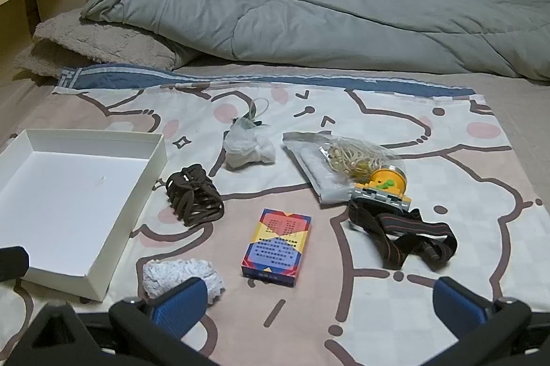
Please check if the colourful box's width goes beyond 10 cm. Reply YES or NO. -> NO
Which object lies further away from the lens, the bear-print sheet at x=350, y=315 or the white tray? Use a full sentence. -> In terms of distance to the camera, between the bear-print sheet and the white tray the larger belongs to the white tray.
